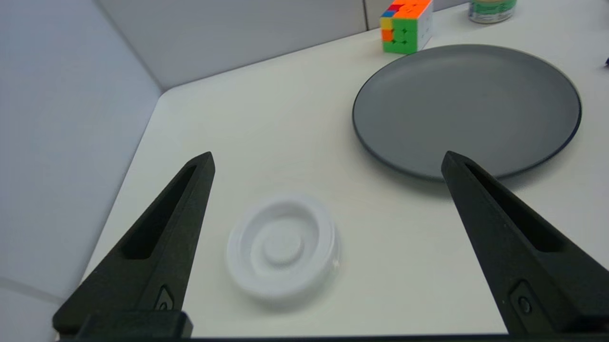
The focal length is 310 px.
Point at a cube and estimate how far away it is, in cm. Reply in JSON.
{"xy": [407, 15], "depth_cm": 41.8}
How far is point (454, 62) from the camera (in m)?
0.396
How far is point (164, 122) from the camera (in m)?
0.520
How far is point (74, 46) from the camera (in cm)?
41.4
